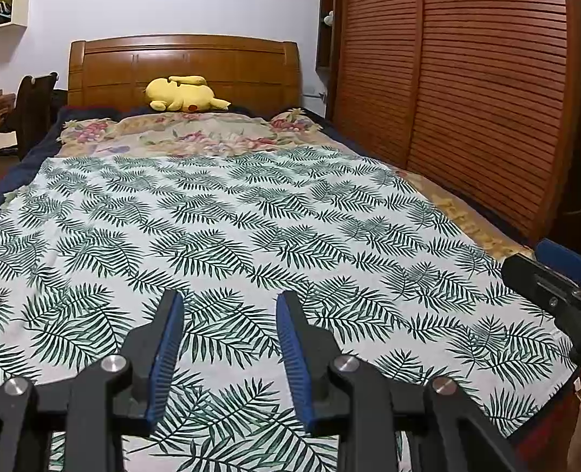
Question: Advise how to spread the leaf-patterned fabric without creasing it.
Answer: grip an edge and pull it gently taut

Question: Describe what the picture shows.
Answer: Dark gripper fingers are in front of a bed covered with a white sheet in a green leaf print, with a yellow plush toy by the wooden headboard and brown slatted doors on the right.

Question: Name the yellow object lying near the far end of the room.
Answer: a plush toy

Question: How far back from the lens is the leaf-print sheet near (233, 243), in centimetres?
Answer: Close to 66.6cm.

